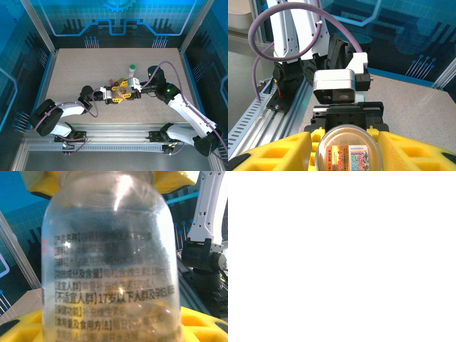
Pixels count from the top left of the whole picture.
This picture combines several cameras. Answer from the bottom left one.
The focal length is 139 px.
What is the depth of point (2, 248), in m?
0.670
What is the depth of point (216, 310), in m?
0.315
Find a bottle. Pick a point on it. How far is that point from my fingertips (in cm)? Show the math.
Where the fingertips would meet: at (115, 307), depth ≈ 9.3 cm
Bottle: at (110, 260), depth ≈ 4.7 cm
Forward = object depth - fingertip depth = 4.7 - 9.3 = -4.6 cm
Right of the fingertips ≈ -0.2 cm
Down from the fingertips ≈ -3.3 cm
Total distance = √(forward² + right² + down²) = √((-4.6)² + (-0.2)² + (-3.3)²) = 5.7 cm
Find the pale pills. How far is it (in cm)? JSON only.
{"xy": [157, 313], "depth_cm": 4.7}
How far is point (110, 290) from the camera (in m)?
0.046
